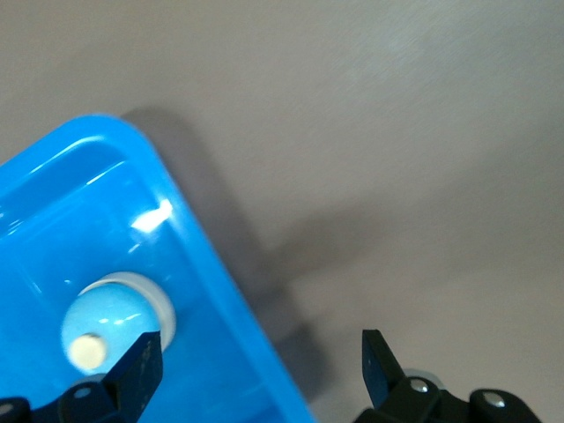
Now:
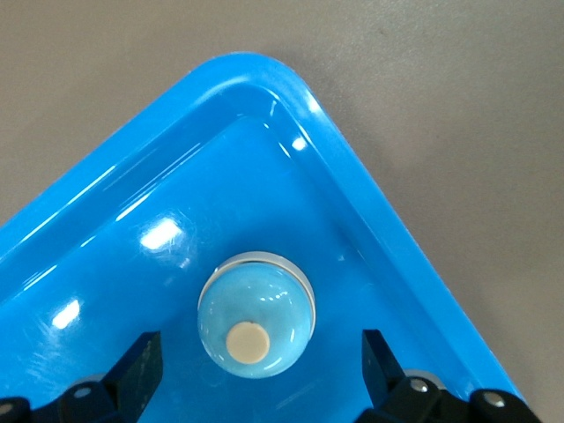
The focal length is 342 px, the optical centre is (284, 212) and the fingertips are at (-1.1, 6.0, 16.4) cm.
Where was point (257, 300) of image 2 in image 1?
[101, 317]
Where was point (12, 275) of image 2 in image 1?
out of view
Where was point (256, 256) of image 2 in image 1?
[116, 276]
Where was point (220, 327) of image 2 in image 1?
[71, 337]
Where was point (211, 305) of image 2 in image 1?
[69, 318]
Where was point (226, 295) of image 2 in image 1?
[80, 312]
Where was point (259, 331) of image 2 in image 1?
[98, 342]
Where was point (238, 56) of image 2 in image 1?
[95, 119]
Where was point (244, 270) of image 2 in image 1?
[98, 292]
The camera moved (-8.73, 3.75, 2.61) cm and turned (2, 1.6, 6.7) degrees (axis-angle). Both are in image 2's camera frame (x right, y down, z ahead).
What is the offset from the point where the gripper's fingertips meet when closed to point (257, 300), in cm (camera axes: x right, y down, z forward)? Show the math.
Match in image 1: (101, 317)
Lens distortion: small
Corrected for the turn = (101, 317) rotated by (-2, -1.6, -6.7) degrees = (101, 354)
Disparity in x = 101 - 257 = -156 px
Pixels from centre = 101 - 284 = -183 px
Depth = (focal length · move right - pixels from centre · move ahead) / disparity = (342 · (-8.73) - (-183) · 2.61) / (-156) = (-2985.66 - (-477.63)) / (-156) = -2508.03 / (-156) = 16.1 cm
Right of the camera = (x - centre x) · depth / focal length = (257 - 284) · 16.1 / 342 = -1.3 cm
Down from the camera = (y - centre y) · depth / focal length = (300 - 212) · 16.1 / 342 = 4.1 cm
From the fingertips = (right, down, depth) - fingertips = (-1.3, 4.1, 16.1) - (-1.1, 6.0, 16.4) = (-0.2, -1.9, -0.3) cm
If I closed now, would that point be between the fingertips? no
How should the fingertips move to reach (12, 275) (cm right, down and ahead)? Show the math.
Match in image 1: out of view, so can't triangulate
Estimated depth ≈ 18.1 cm
Right of the camera = (x - centre x) · depth / focal length = (12 - 284) · 18.1 / 342 = -14.4 cm
Down from the camera = (y - centre y) · depth / focal length = (275 - 212) · 18.1 / 342 = 3.3 cm
From the fingertips = (right, down, depth) - fingertips = (-14.4, 3.3, 18.1) - (-1.1, 6.0, 16.4) = (-13.3, -2.7, 1.7) cm
If I closed now, would that point be between the fingertips? no
